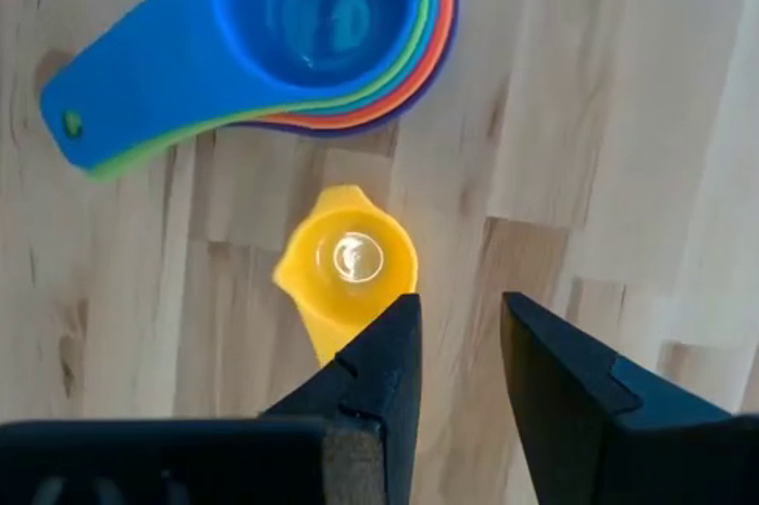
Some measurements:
Exercise: find the lateral displacement from the fingertips to the small yellow plastic measuring cup at (349,265). (in mm)
=> 41 to the left
Distance the end effector must still advance to draw level with the small yellow plastic measuring cup at (349,265) (mm)? Just the number.
=> 104
